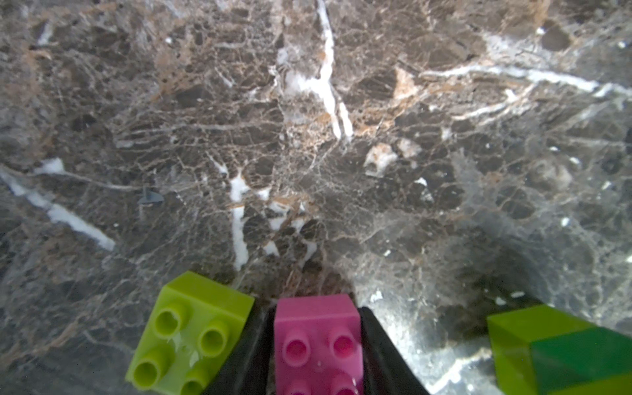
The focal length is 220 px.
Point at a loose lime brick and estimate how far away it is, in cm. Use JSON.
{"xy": [188, 335], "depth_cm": 7.5}
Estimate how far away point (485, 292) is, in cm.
10.4
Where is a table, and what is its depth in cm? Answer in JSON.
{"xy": [308, 136], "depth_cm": 10.2}
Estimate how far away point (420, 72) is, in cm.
10.8
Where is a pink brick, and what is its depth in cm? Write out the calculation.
Position in the image: (318, 341)
Endpoints: (273, 344), (362, 344)
Size in the image = 362 - 273 = 89 px
Actual size: about 3.1 cm
Distance from the camera = focal length * actual size / size in the image = 220 * 3.1 / 89 = 7.7 cm
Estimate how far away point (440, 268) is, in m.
0.10
